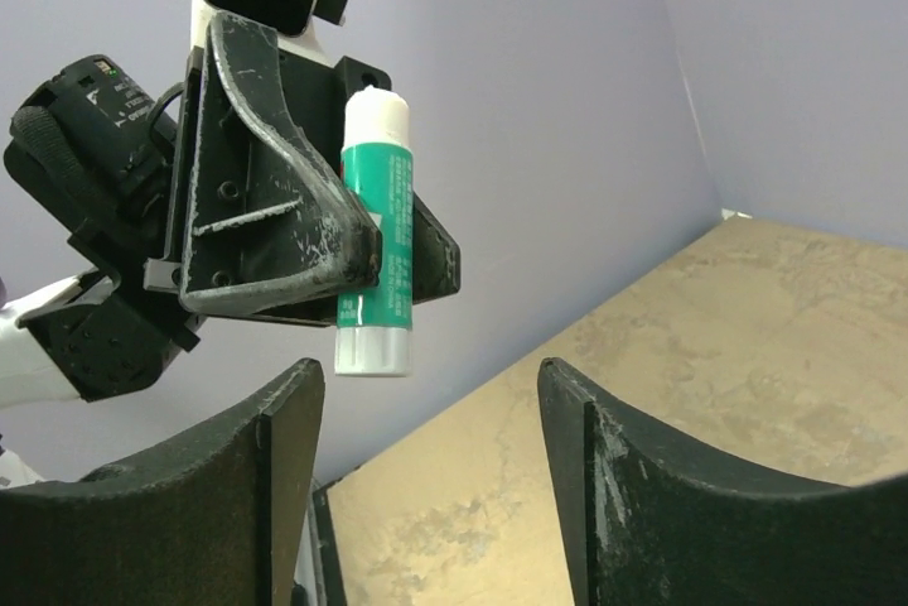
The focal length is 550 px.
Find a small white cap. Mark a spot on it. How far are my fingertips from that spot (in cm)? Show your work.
Where the fingertips would meet: at (429, 407), depth ≈ 14.8 cm
Small white cap: at (372, 352), depth ≈ 13.5 cm
Forward = object depth - fingertip depth = 13.5 - 14.8 = -1.3 cm
Right of the fingertips ≈ -1.4 cm
Down from the fingertips ≈ -1.6 cm
Total distance = √(forward² + right² + down²) = √((-1.3)² + (-1.4)² + (-1.6)²) = 2.5 cm
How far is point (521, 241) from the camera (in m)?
0.756
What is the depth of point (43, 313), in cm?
27.7
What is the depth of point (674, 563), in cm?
8.1
